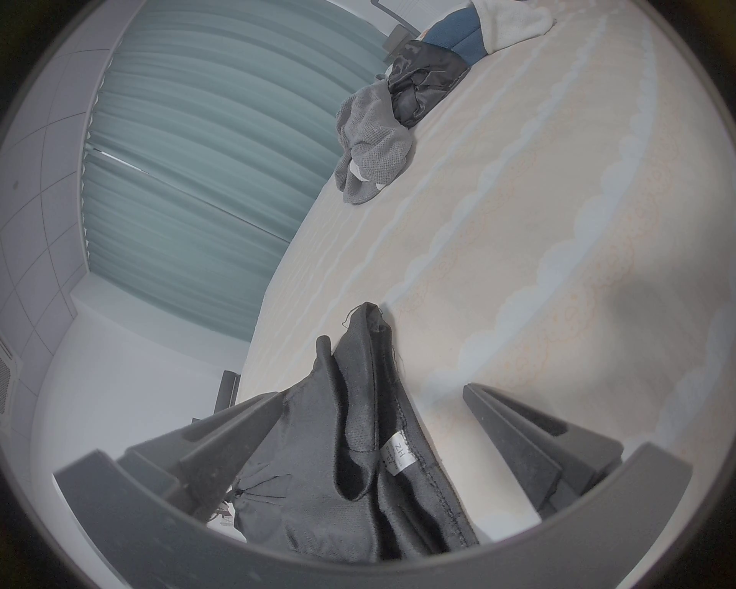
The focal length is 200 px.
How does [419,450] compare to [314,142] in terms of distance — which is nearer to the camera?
[419,450]

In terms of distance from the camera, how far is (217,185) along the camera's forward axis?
116.7cm

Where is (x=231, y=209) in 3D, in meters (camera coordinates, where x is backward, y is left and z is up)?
(-1.313, 1.084, 0.683)

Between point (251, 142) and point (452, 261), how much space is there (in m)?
1.625

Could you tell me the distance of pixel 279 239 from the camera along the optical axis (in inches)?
61.44

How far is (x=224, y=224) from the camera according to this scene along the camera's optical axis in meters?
1.383

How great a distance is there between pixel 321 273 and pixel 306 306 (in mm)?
64

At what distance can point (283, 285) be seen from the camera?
0.715m

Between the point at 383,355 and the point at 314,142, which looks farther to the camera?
the point at 314,142

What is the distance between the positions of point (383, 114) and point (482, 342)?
12.95 inches

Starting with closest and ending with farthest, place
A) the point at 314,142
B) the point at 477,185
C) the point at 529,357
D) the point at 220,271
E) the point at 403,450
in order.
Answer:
the point at 529,357 → the point at 403,450 → the point at 477,185 → the point at 314,142 → the point at 220,271

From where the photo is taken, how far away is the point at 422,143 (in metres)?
0.219

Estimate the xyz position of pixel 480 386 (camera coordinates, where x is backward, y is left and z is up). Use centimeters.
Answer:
(-7.9, -5.2, -4.2)

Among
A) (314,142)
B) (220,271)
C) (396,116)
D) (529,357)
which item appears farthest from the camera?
(220,271)

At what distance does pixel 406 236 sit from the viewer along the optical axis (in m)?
0.173

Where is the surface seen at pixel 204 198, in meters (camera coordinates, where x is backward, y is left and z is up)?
(-1.201, 1.292, 0.770)

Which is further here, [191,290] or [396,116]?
[191,290]

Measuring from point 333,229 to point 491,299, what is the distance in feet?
1.184

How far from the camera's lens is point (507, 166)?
10.3cm

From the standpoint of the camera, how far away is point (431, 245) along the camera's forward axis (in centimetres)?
14.2

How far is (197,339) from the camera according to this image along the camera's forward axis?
1.922 meters

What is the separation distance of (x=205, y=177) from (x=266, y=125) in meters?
0.613

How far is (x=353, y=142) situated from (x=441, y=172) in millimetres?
186
